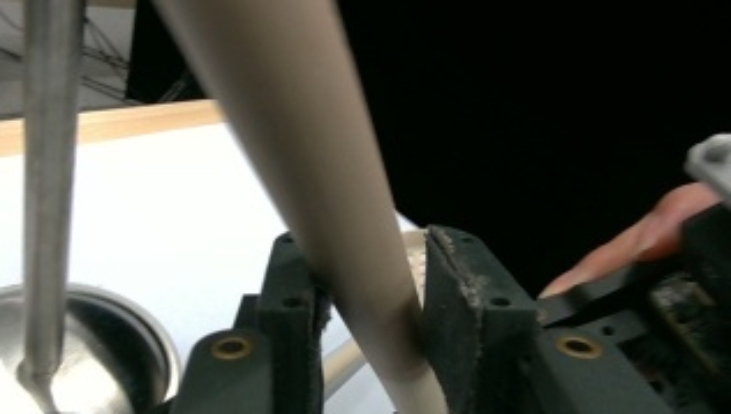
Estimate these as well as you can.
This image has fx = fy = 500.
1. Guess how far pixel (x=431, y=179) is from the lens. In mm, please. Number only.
1277
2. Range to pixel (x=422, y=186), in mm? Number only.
1296
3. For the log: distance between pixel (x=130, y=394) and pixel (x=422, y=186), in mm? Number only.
1073
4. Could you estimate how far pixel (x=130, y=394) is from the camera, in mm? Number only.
272
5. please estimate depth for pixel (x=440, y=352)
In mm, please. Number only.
91
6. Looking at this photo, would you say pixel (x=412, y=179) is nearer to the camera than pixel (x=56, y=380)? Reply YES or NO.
NO
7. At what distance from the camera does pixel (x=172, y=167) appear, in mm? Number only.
481
